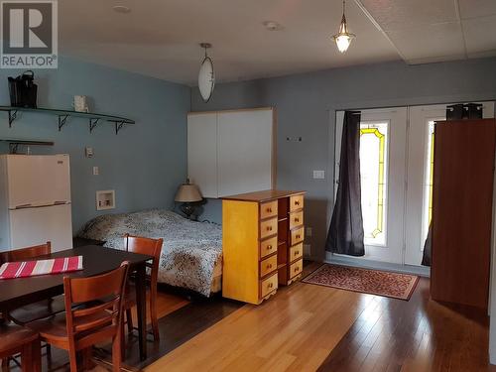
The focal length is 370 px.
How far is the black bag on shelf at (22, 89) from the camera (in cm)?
369.1
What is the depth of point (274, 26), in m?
3.273
